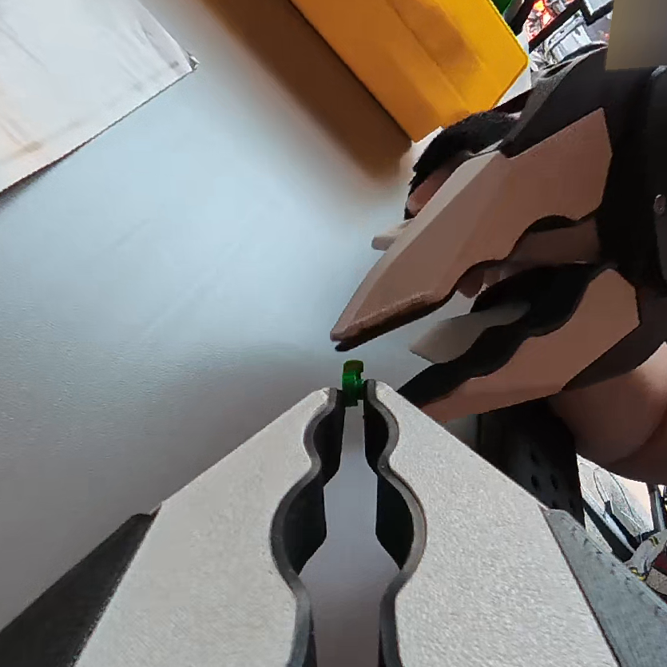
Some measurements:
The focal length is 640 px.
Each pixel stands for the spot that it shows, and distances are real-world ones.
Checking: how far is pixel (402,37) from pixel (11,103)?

32.9 cm

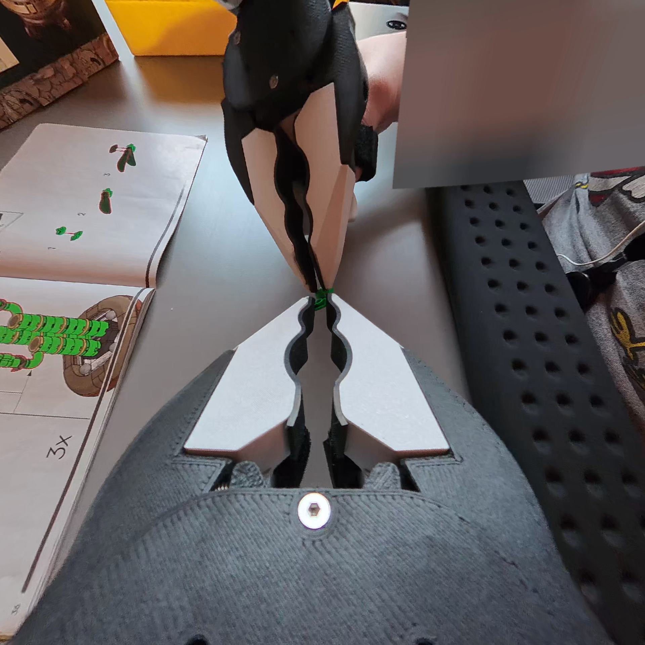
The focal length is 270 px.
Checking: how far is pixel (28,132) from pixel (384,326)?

41.2 cm

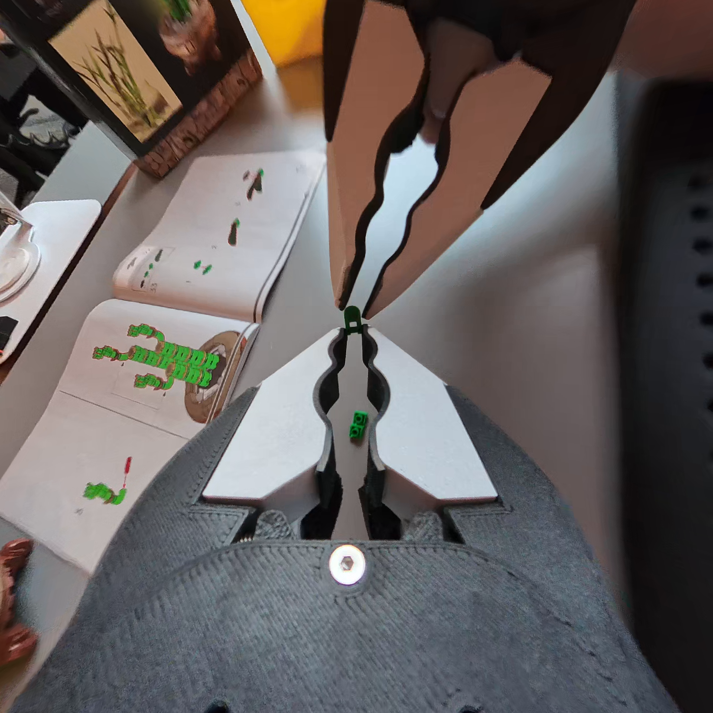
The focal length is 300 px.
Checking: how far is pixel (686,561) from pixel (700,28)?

26.6 cm

